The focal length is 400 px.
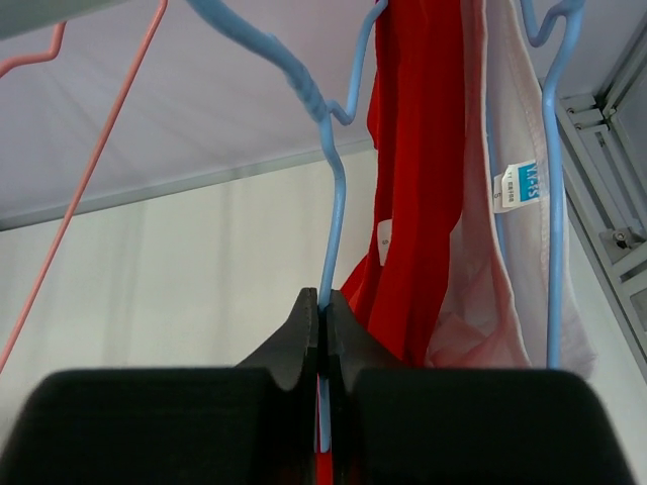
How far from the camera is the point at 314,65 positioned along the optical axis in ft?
1.641

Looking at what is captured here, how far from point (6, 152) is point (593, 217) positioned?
2.698 ft

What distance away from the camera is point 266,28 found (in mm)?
445

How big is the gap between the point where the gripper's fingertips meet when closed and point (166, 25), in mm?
422

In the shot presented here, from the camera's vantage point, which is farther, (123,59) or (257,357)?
(123,59)

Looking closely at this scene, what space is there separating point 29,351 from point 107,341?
0.141 m

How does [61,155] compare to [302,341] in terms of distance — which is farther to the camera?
[61,155]

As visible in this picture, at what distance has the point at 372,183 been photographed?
0.605 m

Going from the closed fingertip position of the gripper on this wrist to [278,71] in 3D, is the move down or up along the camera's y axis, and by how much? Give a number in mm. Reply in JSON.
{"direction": "up", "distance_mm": 243}

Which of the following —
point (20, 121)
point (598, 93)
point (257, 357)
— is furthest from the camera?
point (598, 93)

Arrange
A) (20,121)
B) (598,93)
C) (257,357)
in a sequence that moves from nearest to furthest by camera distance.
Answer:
(257,357) < (20,121) < (598,93)

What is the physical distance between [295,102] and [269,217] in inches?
6.94

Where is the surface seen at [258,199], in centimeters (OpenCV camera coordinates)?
(-11.1, -7.6, 63.7)

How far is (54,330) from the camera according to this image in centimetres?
62.6

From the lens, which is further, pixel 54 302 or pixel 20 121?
pixel 54 302

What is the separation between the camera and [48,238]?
699 mm

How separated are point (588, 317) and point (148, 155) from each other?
0.663 meters

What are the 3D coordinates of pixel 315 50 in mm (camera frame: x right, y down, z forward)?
(-14, -240, 480)

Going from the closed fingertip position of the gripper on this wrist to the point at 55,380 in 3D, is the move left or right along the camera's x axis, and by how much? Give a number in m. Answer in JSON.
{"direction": "left", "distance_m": 0.022}

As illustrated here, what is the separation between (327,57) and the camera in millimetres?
491

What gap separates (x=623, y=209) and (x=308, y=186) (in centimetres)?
43.8

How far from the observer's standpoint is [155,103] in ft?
1.738

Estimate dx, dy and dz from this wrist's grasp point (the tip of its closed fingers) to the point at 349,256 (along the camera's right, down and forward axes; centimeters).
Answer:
(3.3, -0.6, 42.0)

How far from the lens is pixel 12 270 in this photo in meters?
0.690

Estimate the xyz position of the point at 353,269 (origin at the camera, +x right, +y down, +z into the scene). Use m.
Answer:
(0.036, 0.032, 0.561)

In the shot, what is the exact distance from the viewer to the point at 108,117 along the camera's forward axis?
53.2 centimetres

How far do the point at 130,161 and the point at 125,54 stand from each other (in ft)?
0.702
